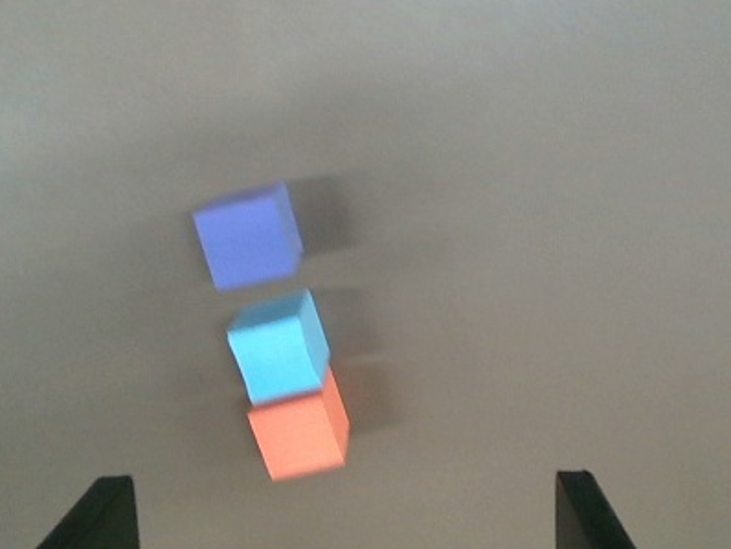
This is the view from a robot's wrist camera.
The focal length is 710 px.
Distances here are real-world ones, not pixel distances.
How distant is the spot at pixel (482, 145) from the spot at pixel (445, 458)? 28.4 cm
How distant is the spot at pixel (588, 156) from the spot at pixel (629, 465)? 28.6 cm
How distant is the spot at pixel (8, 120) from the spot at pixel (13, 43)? 6.1 cm
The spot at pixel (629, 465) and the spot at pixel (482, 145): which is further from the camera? The spot at pixel (629, 465)
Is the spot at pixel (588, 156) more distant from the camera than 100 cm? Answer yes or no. No
